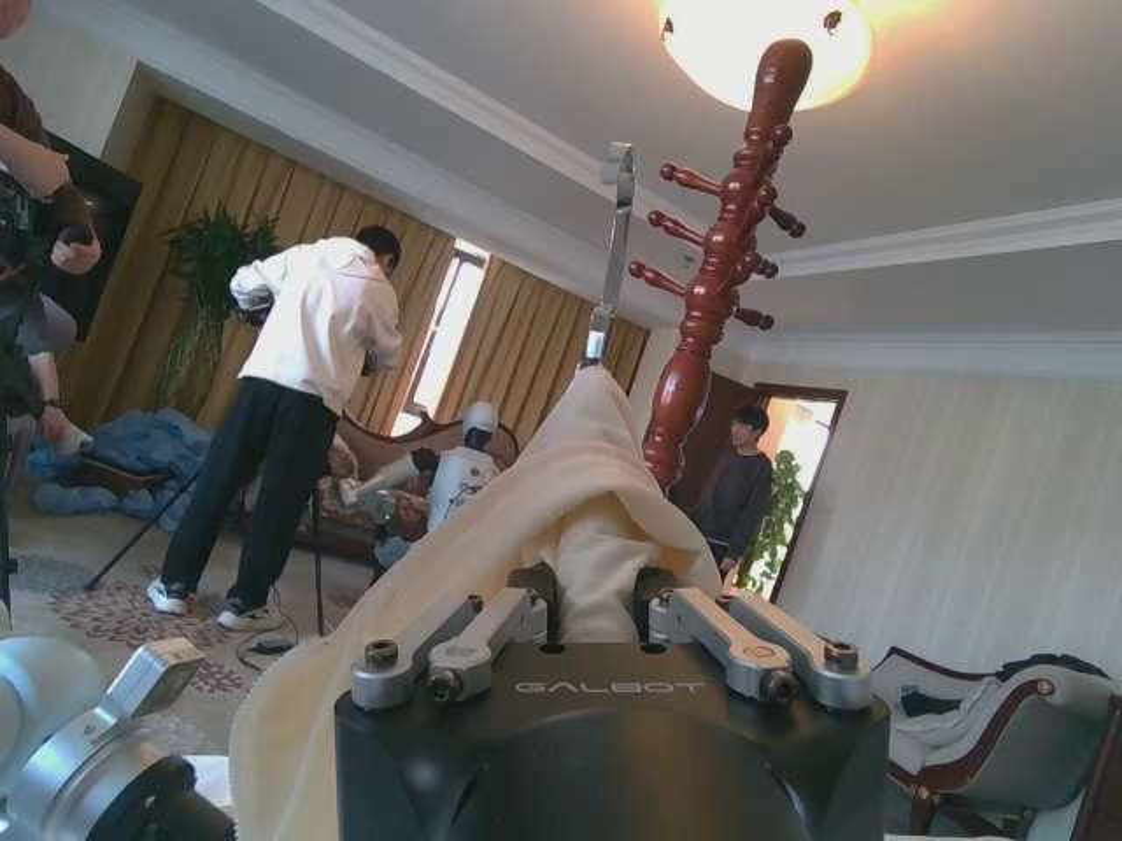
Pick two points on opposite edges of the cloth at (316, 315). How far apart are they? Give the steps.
Actual span ≈ 60.7 cm
Edges: (308, 246), (327, 404)
Span in pixels = √((327 - 308)² + (404 - 246)²) = 159 px
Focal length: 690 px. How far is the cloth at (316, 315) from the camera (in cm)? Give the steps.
Depth = focal length × actual span / span in pixels = 690 × 60.7 / 159 = 263.4 cm
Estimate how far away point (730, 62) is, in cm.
191.1
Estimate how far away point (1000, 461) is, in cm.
369.7
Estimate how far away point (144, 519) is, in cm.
327.6
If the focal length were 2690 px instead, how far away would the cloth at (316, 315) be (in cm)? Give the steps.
Depth = focal length × actual span / span in pixels = 2690 × 60.7 / 159 = 1026.9 cm
